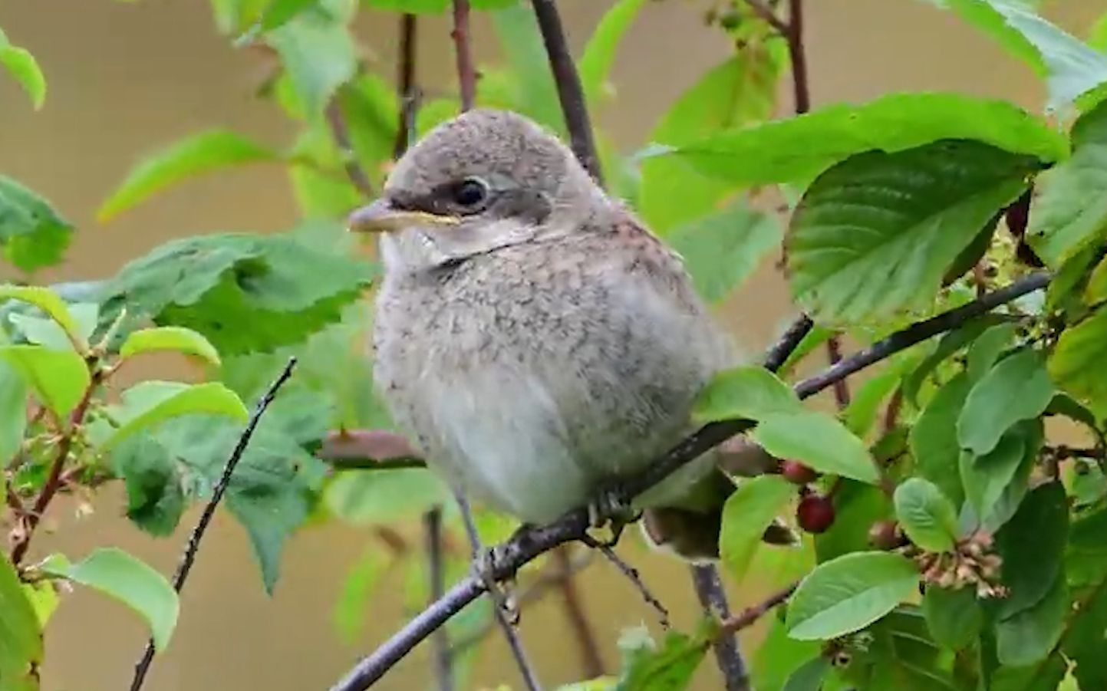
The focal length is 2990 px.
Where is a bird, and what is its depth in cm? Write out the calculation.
Position in the image: (540, 331)
Edges: (417, 142), (693, 561)
Span in the image = √((693 - 417)² + (561 - 142)²) = 502 px
Actual span ≈ 9.9 cm
Distance = focal length · actual span / span in the image = 2990 · 9.9 / 502 = 59.0 cm
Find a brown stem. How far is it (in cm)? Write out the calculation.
Position in the image: (57, 465)
Edges: (14, 565), (97, 361)
Span in the image = √((97 - 14)² + (565 - 361)²) = 220 px
Actual span ≈ 3.6 cm
Distance = focal length · actual span / span in the image = 2990 · 3.6 / 220 = 48.9 cm
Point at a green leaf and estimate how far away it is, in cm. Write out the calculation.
Position in the image: (864, 133)
Edges: (651, 153), (1059, 133)
Span in the image = √((1059 - 651)² + (153 - 133)²) = 408 px
Actual span ≈ 6.3 cm
Distance = focal length · actual span / span in the image = 2990 · 6.3 / 408 = 46.2 cm
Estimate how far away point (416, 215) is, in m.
0.61
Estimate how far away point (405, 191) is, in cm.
61.4
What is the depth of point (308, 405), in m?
0.57
